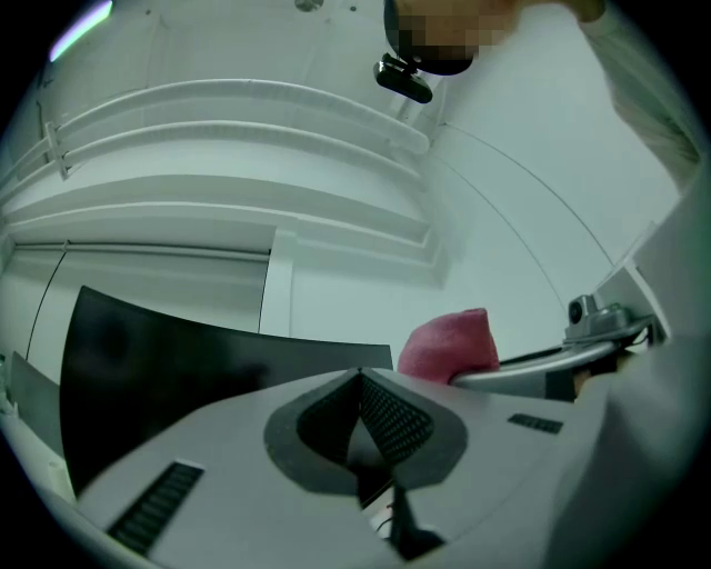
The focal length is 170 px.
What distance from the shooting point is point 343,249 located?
813mm

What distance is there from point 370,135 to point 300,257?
1620 millimetres

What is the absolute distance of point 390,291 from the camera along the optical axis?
0.793m

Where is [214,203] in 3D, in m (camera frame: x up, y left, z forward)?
(0.417, 0.714, 0.653)

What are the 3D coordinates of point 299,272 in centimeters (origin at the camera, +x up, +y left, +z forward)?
(5.3, 22.6, 64.9)

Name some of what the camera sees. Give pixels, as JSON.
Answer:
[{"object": "cloth", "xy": [449, 345]}, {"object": "monitor", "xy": [168, 356]}]

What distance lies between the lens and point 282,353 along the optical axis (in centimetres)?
23.0

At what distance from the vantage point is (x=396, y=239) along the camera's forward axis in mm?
1037

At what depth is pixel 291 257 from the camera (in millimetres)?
646

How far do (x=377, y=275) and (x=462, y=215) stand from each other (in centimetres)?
71.8

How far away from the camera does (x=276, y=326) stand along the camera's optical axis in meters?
0.487

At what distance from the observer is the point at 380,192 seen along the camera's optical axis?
1032mm

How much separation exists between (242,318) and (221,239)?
416 mm

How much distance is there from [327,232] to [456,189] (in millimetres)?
942

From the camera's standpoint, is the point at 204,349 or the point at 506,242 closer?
the point at 204,349

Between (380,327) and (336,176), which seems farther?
(336,176)

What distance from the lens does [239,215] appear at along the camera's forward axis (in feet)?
2.137

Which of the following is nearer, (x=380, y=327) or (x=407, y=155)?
(x=380, y=327)
